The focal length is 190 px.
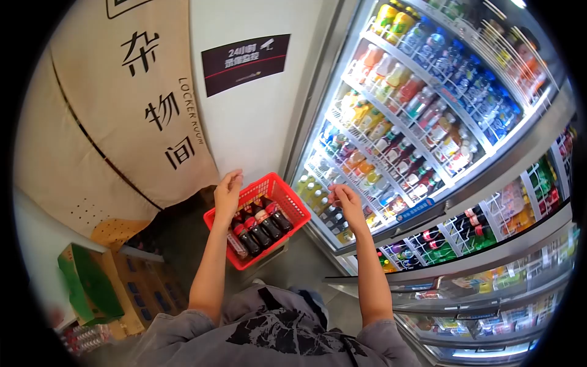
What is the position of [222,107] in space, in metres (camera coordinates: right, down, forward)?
(-0.255, -0.239, 0.558)

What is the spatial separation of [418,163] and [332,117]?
50.8 centimetres

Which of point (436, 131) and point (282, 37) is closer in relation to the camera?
point (282, 37)

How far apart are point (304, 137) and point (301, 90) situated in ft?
0.83

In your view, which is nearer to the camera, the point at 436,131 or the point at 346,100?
the point at 436,131

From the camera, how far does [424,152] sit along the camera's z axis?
0.64 meters

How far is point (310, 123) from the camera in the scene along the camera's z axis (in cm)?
85.3

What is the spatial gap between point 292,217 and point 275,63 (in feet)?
2.36

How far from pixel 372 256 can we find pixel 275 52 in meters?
0.67

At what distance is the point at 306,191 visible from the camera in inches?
57.94

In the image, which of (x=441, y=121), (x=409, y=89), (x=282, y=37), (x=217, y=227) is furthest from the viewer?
(x=409, y=89)

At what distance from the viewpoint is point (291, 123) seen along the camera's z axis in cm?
92.9

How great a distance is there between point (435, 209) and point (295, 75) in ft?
2.42

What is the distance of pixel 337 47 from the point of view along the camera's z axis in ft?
1.70

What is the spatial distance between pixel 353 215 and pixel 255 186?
1.729ft

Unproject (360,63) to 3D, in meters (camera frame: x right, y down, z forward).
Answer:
(0.270, -0.510, 0.687)

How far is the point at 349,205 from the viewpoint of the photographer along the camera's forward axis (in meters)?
0.45

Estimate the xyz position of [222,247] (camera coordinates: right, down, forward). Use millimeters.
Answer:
(-176, 156, 392)

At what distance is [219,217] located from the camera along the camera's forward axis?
16.16 inches

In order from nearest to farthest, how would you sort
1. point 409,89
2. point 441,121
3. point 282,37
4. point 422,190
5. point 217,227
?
point 217,227
point 282,37
point 441,121
point 409,89
point 422,190

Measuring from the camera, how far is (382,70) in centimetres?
65.2

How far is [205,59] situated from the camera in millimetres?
380

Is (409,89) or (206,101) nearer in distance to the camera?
(206,101)
